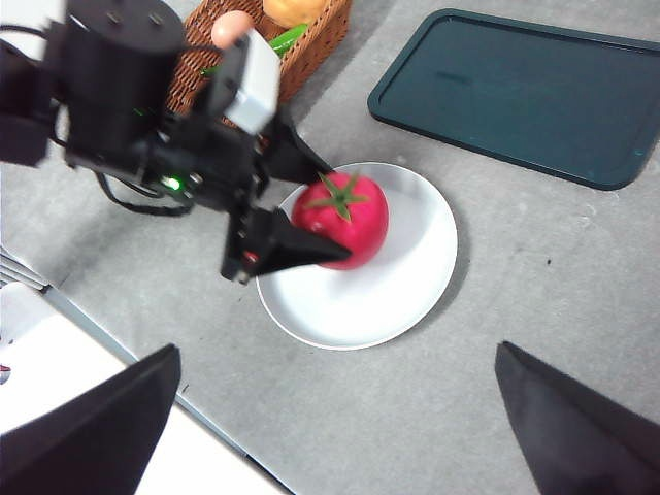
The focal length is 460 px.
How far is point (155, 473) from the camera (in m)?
0.393
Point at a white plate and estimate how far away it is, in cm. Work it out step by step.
Pixel: (358, 308)
Edge pixels: (308, 343), (426, 181)
Apparent size = sqrt((426 - 308)^2 + (343 - 181)^2) = 200 px
True size: about 17.9 cm
Depth = focal length * true size / apparent size = 460 * 17.9 / 200 = 41.2 cm
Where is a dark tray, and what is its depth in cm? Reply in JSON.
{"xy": [560, 102], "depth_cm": 43.3}
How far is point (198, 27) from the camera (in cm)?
59.0
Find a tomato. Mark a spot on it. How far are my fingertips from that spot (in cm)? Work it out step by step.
Where the fingertips would meet: at (341, 357), depth: about 12.3 cm
Tomato: at (342, 208), depth: about 34.7 cm
Ahead = object depth - fingertip depth = 34.7 - 12.3 = 22.4 cm
Right of the fingertips: about 0.2 cm
Down from the fingertips: about -5.8 cm
Total distance = sqrt(ahead^2 + right^2 + down^2) = sqrt(22.4^2 + 0.2^2 + (-5.8)^2) = 23.1 cm
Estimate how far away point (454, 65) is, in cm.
49.4
